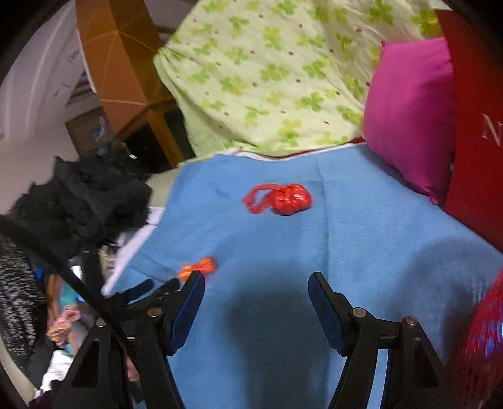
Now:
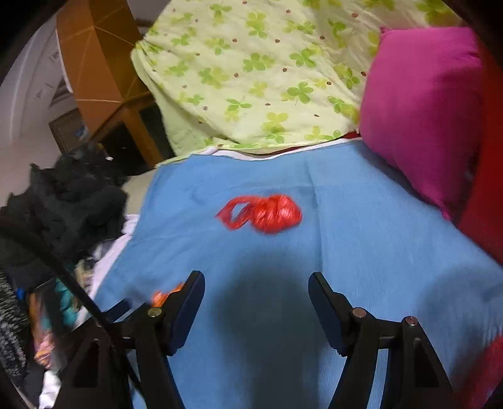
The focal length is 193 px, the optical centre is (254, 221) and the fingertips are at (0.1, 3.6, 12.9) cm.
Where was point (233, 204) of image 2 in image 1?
[256, 191]
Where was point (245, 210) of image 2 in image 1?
[266, 196]
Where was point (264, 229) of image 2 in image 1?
[282, 211]
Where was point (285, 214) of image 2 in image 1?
[299, 199]
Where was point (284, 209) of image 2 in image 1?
[298, 194]
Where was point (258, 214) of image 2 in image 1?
[277, 198]
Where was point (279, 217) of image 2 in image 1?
[294, 201]
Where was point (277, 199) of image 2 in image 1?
[293, 187]
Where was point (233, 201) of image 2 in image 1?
[256, 188]
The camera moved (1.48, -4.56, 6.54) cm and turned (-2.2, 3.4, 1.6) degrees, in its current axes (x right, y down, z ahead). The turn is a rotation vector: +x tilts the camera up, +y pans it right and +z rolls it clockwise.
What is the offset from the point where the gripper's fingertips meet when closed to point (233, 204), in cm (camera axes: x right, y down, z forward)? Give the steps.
Same point in image 1: (256, 191)
Lens distortion: small
Without the rotation = (256, 191) rotated by (2.2, -3.4, -1.6) degrees = (244, 183)
Disparity in y = 183 - 204 = -21 px
Pixels from centre = 183 - 221 = -38 px
Depth = (focal length * move down - pixels from centre * move ahead) / disparity = (193 * (-4.56) - (-38) * 6.54) / (-21) = (-880.08 - (-248.52)) / (-21) = -631.56 / (-21) = 30.1 cm
Right of the camera = (x - centre x) * depth / focal length = (233 - 254) * 30.1 / 193 = -3.3 cm
Down from the camera = (y - centre y) * depth / focal length = (204 - 221) * 30.1 / 193 = -2.7 cm
From the fingertips = (right, down, depth) - fingertips = (-3.3, -2.7, 30.1) - (0.1, 3.6, 12.9) = (-3.4, -6.3, 17.2) cm
Is that point where the fingertips would close? no
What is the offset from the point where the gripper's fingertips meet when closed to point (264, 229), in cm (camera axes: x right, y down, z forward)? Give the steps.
Same point in image 1: (282, 211)
Lens distortion: small
Without the rotation = (282, 211) rotated by (2.2, -3.4, -1.6) degrees = (270, 203)
Disparity in y = 203 - 229 = -26 px
Pixels from centre = 203 - 221 = -18 px
Depth = (focal length * move down - pixels from centre * move ahead) / disparity = (193 * (-4.56) - (-18) * 6.54) / (-26) = (-880.08 - (-117.72)) / (-26) = -762.36 / (-26) = 29.3 cm
Right of the camera = (x - centre x) * depth / focal length = (264 - 254) * 29.3 / 193 = 1.5 cm
Down from the camera = (y - centre y) * depth / focal length = (229 - 221) * 29.3 / 193 = 1.2 cm
From the fingertips = (right, down, depth) - fingertips = (1.5, 1.2, 29.3) - (0.1, 3.6, 12.9) = (1.4, -2.4, 16.4) cm
Is that point where the fingertips would close? no
